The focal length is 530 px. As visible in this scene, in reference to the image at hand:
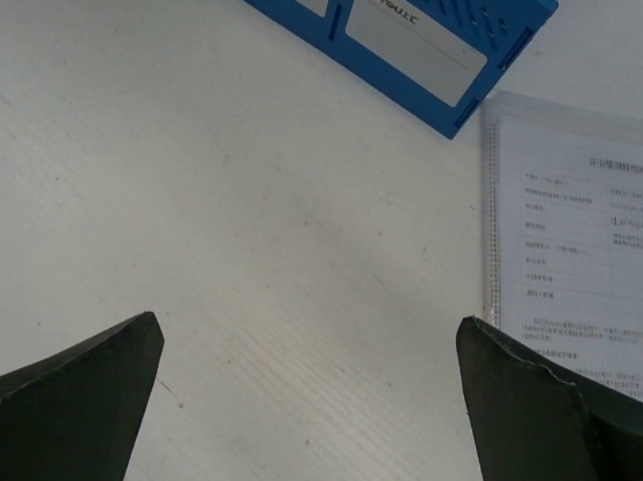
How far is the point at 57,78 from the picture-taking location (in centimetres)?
33.8

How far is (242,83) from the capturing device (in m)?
0.359

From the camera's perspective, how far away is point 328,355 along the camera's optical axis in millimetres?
307

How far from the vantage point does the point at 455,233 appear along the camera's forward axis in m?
0.346

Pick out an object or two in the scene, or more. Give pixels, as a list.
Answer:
- clear sleeve (624,264)

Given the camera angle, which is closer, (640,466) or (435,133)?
(640,466)

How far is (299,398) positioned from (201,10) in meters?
0.270

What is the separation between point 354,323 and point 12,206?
211 mm

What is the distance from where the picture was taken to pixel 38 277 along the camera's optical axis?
0.296 meters

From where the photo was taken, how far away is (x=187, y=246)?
12.41 inches

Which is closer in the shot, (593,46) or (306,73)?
(306,73)

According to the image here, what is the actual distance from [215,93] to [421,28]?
137 mm

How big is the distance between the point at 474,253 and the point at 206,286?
17.2 centimetres

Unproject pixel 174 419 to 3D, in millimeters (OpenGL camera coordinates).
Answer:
(-80, -98, -282)

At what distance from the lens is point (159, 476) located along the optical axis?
10.67 inches

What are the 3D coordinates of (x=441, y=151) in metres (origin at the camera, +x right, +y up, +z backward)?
(0.083, 0.061, -0.366)

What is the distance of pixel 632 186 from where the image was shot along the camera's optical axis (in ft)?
1.250

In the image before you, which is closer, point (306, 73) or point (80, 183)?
point (80, 183)
